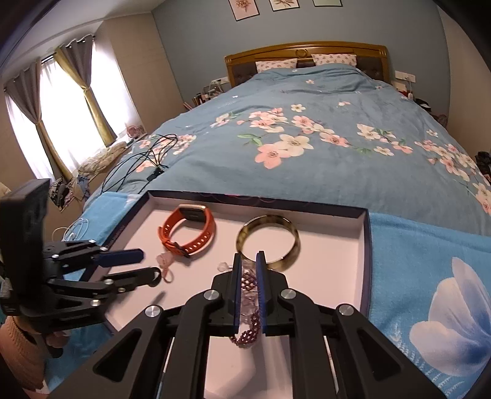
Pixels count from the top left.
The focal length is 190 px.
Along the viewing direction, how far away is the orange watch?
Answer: 21.9 cm
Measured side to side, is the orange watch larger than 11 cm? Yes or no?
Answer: No
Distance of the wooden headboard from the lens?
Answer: 162.5 cm
